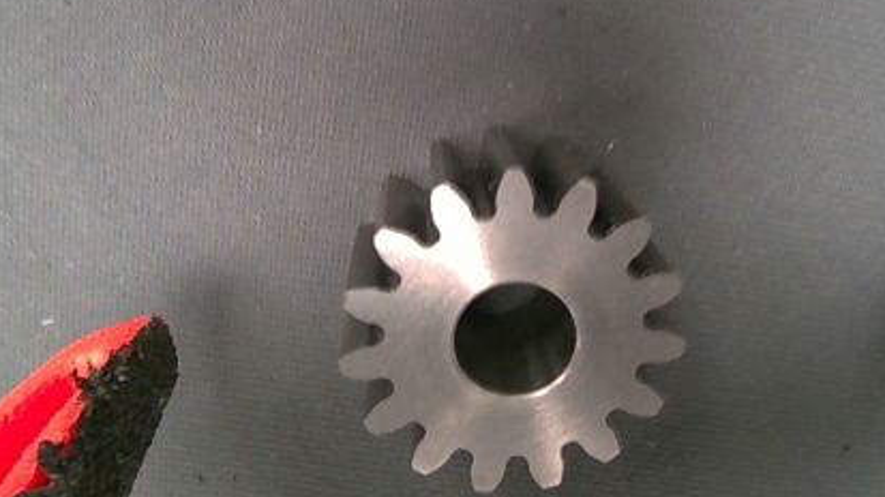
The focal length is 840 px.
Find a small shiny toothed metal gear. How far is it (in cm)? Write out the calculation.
Location: (543, 375)
Edges: (444, 182), (565, 444)
Size in the image = sqrt((565 - 444)^2 + (444 - 182)^2) = 289 px
Actual size ≈ 3.5 cm
Distance from the camera = focal length * actual size / size in the image = 840 * 3.5 / 289 = 10.2 cm
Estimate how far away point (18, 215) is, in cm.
10.9
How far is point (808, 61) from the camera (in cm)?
11.5
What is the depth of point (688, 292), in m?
0.122
